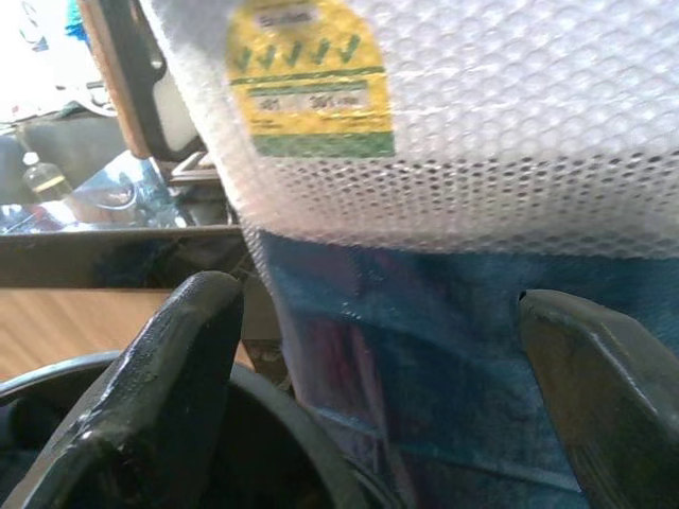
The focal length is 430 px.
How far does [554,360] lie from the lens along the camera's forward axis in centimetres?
8.6

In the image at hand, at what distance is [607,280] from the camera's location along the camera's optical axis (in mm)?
234

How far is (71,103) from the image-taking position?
0.96 meters

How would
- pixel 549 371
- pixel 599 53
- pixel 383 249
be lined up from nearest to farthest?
pixel 549 371
pixel 599 53
pixel 383 249

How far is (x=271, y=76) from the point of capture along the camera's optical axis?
20.6 cm

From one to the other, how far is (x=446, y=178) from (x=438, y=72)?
0.178 ft

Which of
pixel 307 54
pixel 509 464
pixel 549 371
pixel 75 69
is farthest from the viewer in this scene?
pixel 75 69

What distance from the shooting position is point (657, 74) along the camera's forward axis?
162mm

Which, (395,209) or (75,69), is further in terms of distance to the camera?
(75,69)

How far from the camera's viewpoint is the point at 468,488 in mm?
367

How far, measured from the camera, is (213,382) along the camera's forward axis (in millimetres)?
78

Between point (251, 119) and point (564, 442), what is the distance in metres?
0.20

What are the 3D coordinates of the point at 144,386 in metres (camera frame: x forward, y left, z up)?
(0.061, 0.028, -0.019)

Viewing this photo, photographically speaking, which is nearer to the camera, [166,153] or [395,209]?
[395,209]

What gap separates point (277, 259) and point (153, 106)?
195 millimetres

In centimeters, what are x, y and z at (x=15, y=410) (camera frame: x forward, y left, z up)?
(22.0, 16.9, -8.1)

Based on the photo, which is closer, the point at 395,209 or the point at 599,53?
the point at 599,53

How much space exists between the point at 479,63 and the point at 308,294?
20.9 cm

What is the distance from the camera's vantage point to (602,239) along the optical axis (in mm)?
220

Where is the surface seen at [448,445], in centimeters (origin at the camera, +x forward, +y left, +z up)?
(35.5, -8.6, -15.9)

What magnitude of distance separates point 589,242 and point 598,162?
0.05 metres

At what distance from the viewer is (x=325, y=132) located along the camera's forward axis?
218 millimetres

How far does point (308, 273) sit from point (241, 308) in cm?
22.3
